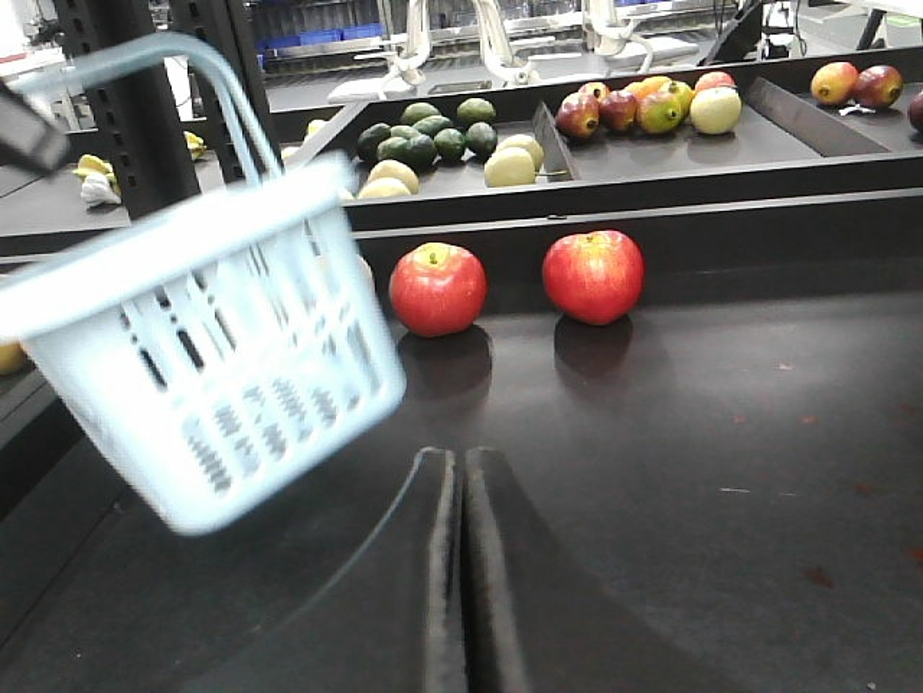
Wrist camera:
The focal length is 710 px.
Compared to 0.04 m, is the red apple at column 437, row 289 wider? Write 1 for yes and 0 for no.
1
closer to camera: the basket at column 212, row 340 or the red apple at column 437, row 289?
The basket.
